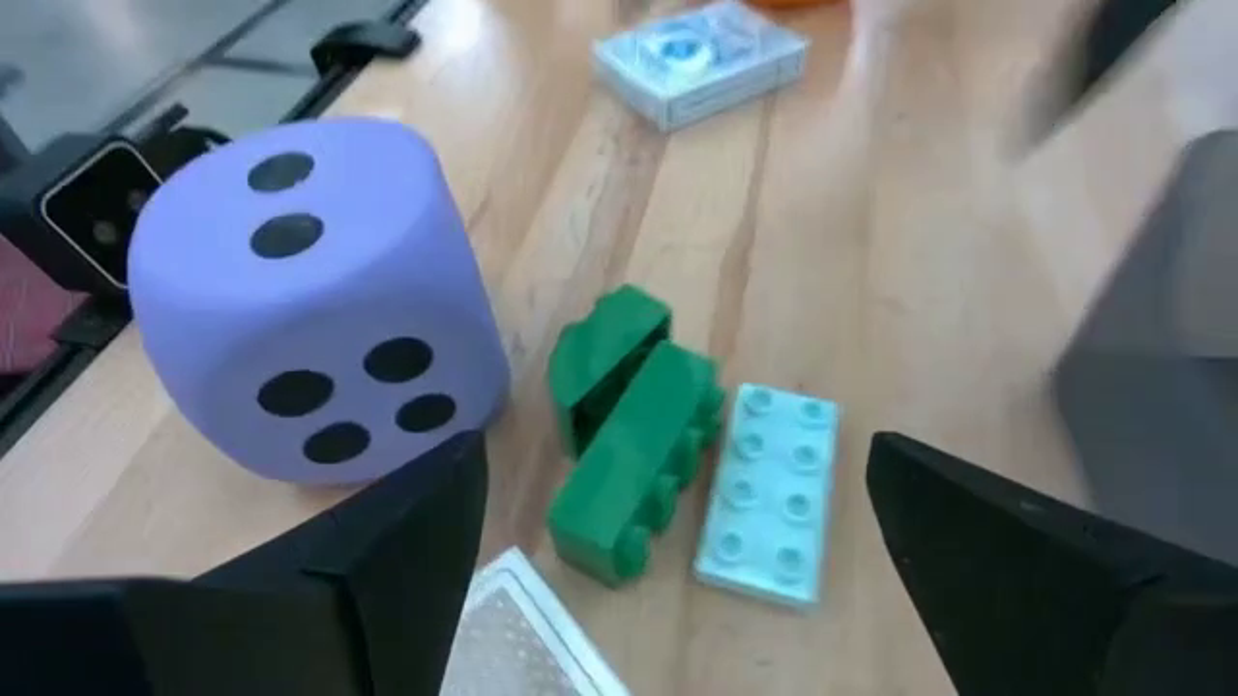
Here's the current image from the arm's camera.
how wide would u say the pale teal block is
Approximately 0.033 metres
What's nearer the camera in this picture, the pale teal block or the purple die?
The purple die
